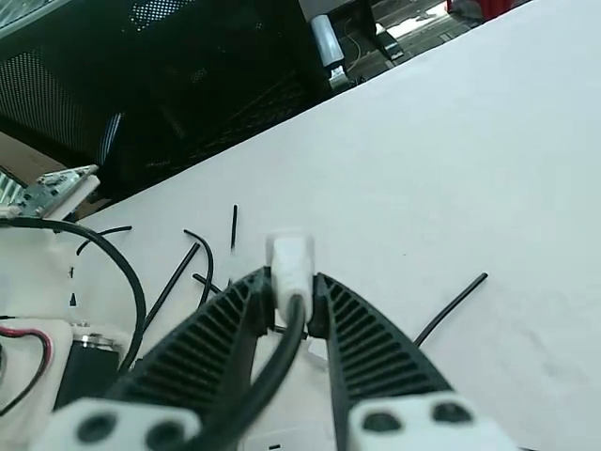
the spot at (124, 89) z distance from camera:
60.3 centimeters.
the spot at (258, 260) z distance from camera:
34.5 centimeters.
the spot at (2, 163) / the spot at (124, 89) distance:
60.5 centimeters.
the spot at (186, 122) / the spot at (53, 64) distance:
20.1 centimeters.
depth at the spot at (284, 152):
42.1 centimeters.
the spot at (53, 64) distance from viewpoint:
53.3 centimeters.
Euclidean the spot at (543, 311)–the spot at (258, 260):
20.4 centimeters.
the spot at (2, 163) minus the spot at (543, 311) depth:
75.1 centimeters.
